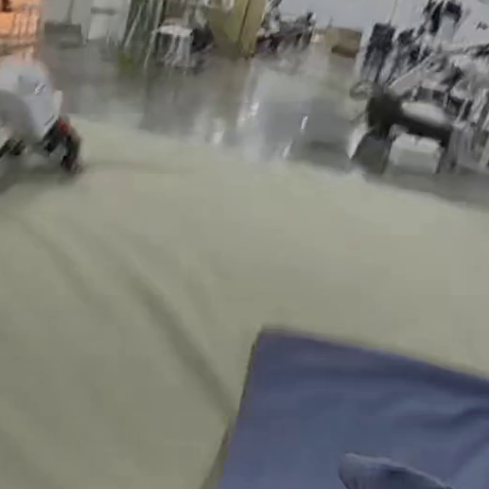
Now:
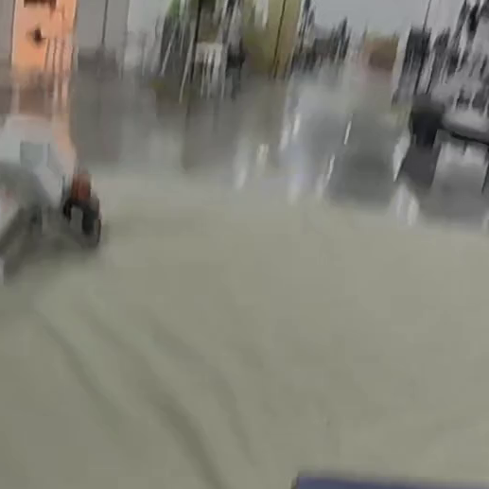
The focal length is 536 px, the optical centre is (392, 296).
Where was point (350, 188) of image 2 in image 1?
[309, 159]
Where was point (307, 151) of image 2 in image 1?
[264, 132]
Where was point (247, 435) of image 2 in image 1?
[212, 317]
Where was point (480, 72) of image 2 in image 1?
[439, 68]
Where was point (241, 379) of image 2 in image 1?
[208, 279]
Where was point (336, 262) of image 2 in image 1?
[293, 205]
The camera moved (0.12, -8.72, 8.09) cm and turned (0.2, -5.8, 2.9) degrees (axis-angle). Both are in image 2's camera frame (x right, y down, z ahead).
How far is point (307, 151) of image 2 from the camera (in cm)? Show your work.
In image 1: (264, 132)
Lens distortion: too large to triangulate
Depth by eye ≈ 357.0 cm
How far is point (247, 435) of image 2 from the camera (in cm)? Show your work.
In image 1: (212, 317)
Lens distortion: too large to triangulate
Depth by eye ≈ 43.3 cm
